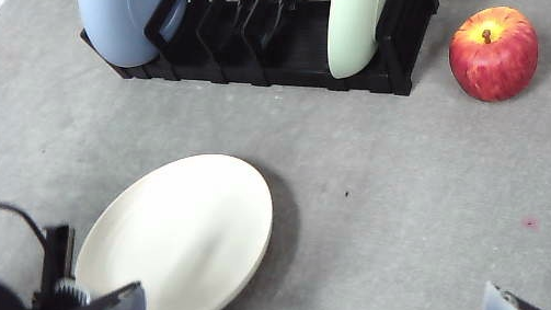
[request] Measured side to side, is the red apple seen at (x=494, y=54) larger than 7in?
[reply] No.
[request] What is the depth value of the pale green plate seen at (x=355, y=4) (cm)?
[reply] 37.3cm.
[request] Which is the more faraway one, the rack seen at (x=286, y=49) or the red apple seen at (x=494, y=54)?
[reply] The rack.
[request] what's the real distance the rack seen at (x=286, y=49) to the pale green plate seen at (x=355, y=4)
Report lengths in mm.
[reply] 202mm.
